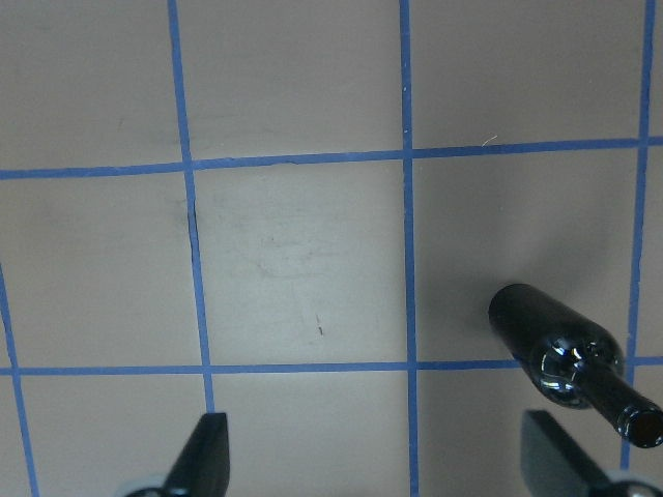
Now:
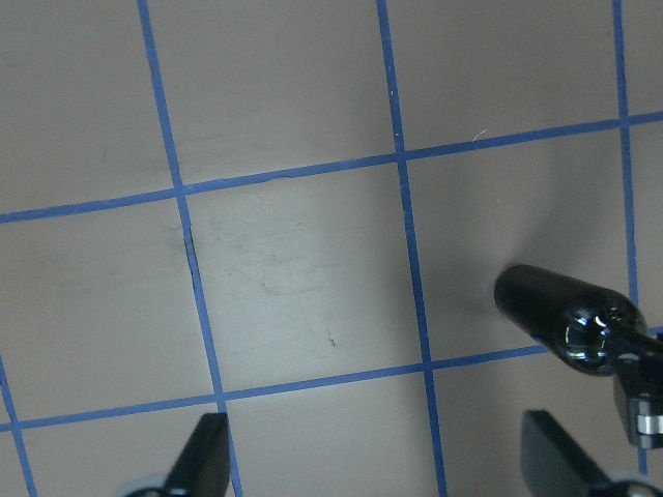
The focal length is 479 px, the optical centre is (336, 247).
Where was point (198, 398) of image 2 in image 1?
[186, 367]
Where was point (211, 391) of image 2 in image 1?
[199, 363]
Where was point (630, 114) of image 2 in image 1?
[650, 134]
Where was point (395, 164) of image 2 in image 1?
[400, 161]
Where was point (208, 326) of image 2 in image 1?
[202, 300]
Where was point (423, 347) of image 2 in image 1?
[409, 347]
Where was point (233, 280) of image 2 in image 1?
[230, 257]
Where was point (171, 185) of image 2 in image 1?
[180, 159]
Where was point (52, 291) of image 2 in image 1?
[60, 248]
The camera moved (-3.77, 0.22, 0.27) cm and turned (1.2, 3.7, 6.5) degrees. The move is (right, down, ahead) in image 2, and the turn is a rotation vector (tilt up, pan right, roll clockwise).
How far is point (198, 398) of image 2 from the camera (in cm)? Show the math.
Match in image 1: (186, 367)
Lens distortion: small
Corrected for the turn = (186, 367) rotated by (-1.2, -3.7, -6.5) degrees = (166, 399)
Disparity in x = 166 - 198 = -32 px
Pixels from centre = 166 - 336 = -170 px
Depth = (focal length * move right - pixels from centre * move ahead) / disparity = (479 * (-3.77) - (-170) * 0.27) / (-32) = (-1805.83 - (-45.9)) / (-32) = -1759.93 / (-32) = 55.0 cm
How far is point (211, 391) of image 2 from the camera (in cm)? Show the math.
Match in image 1: (199, 363)
Lens distortion: small
Corrected for the turn = (199, 363) rotated by (-1.2, -3.7, -6.5) degrees = (179, 393)
Disparity in x = 179 - 211 = -32 px
Pixels from centre = 179 - 336 = -157 px
Depth = (focal length * move right - pixels from centre * move ahead) / disparity = (479 * (-3.77) - (-157) * 0.27) / (-32) = (-1805.83 - (-42.39)) / (-32) = -1763.44 / (-32) = 55.1 cm
